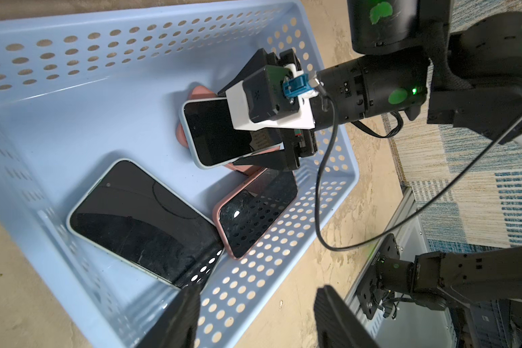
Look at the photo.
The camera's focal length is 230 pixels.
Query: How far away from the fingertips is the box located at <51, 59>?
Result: 0.201 m
